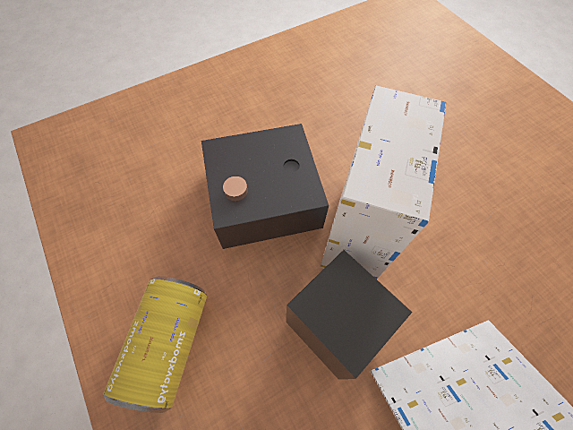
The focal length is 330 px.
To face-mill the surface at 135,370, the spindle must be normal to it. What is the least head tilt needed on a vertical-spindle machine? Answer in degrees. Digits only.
1
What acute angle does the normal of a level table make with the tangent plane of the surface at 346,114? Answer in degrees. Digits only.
90
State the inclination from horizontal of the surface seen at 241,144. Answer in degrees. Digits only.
0
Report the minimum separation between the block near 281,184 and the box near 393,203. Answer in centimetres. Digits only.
1
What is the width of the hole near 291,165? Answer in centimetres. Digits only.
2
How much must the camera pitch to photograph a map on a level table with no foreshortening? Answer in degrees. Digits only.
27
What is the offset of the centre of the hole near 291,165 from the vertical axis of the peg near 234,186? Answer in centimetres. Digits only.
8
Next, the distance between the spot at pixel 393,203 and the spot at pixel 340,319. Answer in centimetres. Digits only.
12
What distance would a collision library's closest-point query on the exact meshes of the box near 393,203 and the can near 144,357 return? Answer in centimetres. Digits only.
14
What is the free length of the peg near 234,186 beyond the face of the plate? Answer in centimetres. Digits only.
1
